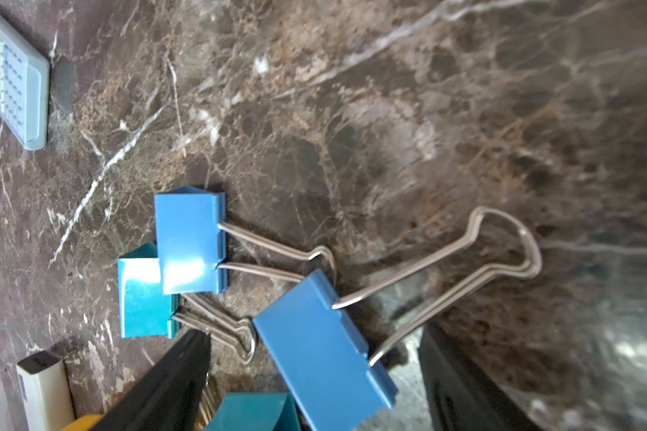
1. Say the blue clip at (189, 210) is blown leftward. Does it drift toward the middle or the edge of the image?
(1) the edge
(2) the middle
1
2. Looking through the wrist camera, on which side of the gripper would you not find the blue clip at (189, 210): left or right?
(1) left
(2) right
2
